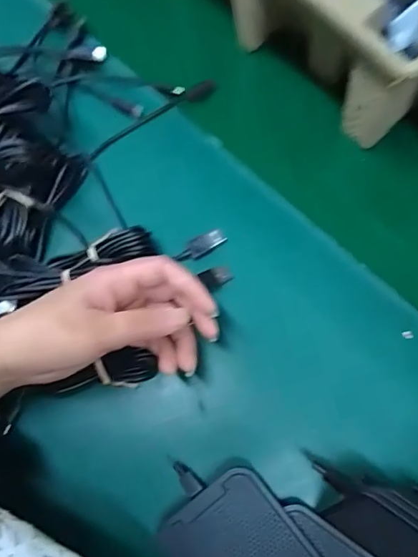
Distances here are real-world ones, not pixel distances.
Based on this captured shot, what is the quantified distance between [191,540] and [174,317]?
151mm

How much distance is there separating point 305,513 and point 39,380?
0.641 ft

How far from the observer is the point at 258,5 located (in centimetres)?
37.4

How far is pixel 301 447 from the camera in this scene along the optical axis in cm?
31.7

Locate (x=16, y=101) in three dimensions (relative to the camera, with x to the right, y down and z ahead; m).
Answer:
(-0.145, -0.132, 0.382)

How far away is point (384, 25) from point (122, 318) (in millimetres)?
259

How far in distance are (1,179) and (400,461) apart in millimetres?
357

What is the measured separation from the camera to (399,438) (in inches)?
12.29

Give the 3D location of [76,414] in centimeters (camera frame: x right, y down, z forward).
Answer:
(-9.6, 10.4, 33.7)

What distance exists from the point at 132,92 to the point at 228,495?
33.7 centimetres

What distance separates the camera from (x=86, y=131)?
15.91 inches

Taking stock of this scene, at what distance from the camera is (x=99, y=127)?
0.40 meters

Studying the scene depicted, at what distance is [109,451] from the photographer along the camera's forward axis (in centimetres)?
32.5

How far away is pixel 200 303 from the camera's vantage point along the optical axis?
30.0 cm

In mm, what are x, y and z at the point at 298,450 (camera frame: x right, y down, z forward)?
(67, 129, 317)

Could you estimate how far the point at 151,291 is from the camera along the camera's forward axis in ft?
1.01

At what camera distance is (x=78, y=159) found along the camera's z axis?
0.39m
